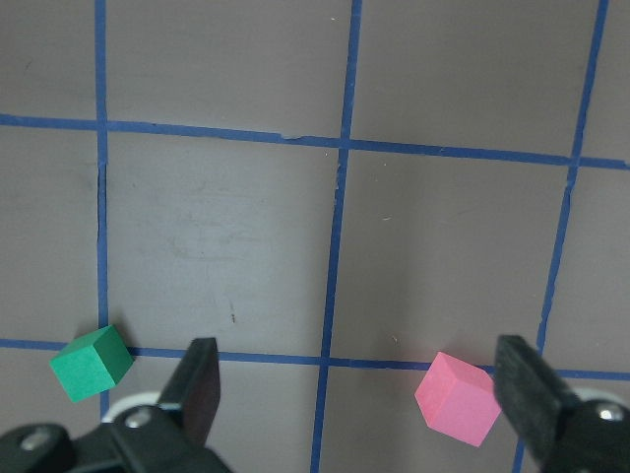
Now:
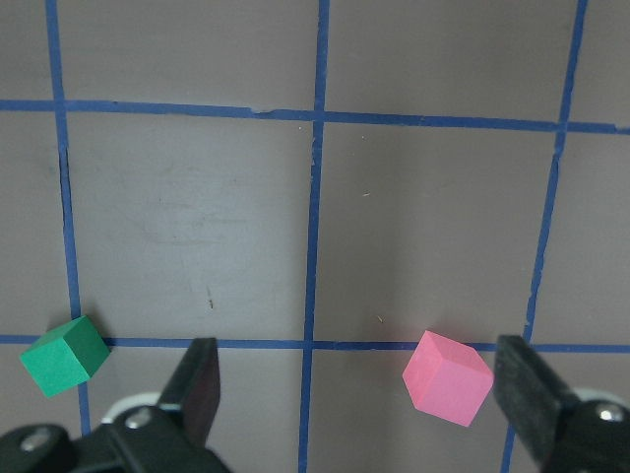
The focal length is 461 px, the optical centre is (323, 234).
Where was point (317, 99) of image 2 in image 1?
[343, 127]
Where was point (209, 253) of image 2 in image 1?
[234, 269]
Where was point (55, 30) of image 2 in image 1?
[103, 55]
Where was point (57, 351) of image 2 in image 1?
[85, 358]
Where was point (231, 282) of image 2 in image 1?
[254, 298]
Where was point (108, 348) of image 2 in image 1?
[132, 357]
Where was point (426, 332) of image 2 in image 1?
[439, 353]
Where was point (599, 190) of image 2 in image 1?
[609, 222]
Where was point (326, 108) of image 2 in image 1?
[351, 137]
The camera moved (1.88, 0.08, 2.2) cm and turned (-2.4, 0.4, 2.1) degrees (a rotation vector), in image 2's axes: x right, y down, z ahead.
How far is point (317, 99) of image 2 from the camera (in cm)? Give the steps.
Match in image 1: (343, 127)
Lens distortion: small
Without the rotation = (343, 127) rotated by (2.4, -0.4, -2.1) degrees = (336, 106)
Disparity in x = 336 - 317 = 19 px
Pixels from centre = 336 - 323 = 13 px
Depth = (focal length × move right - pixels from centre × move ahead) / disparity = (461 × 1.88 - 13 × 2.2) / 19 = (866.68 - 28.6) / 19 = 838.08 / 19 = 44.1 cm
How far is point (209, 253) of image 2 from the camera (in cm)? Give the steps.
Match in image 1: (234, 269)
Lens distortion: small
Without the rotation = (234, 269) rotated by (2.4, -0.4, -2.1) degrees = (232, 253)
Disparity in x = 232 - 209 = 23 px
Pixels from centre = 232 - 323 = -91 px
Depth = (focal length × move right - pixels from centre × move ahead) / disparity = (461 × 1.88 - (-91) × 2.2) / 23 = (866.68 - (-200.2)) / 23 = 1066.88 / 23 = 46.4 cm
